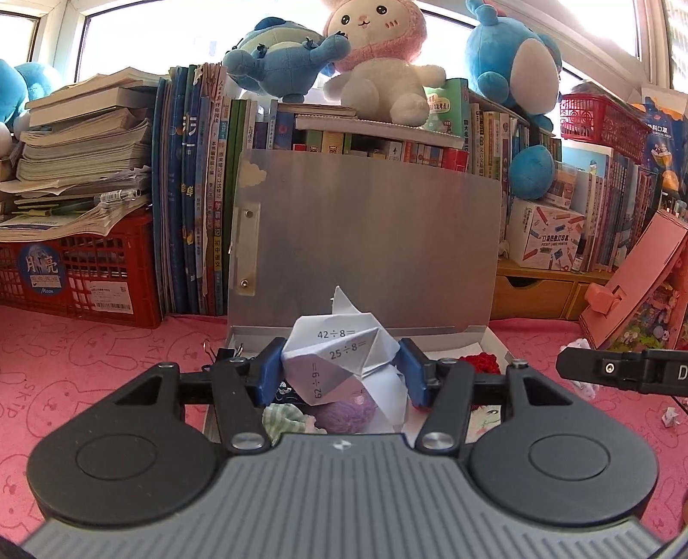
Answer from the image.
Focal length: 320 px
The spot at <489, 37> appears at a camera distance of 34 centimetres.
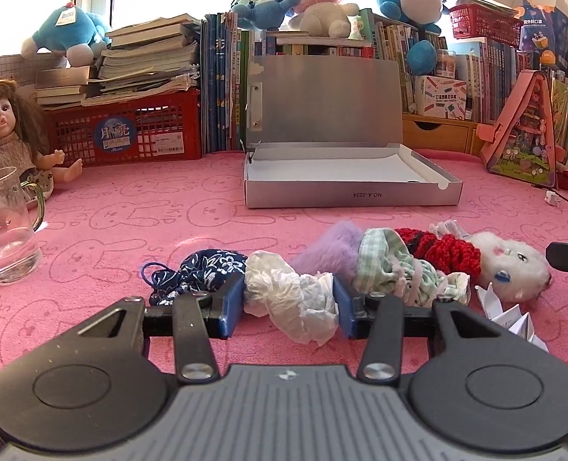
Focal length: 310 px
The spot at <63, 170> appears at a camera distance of 41 centimetres.
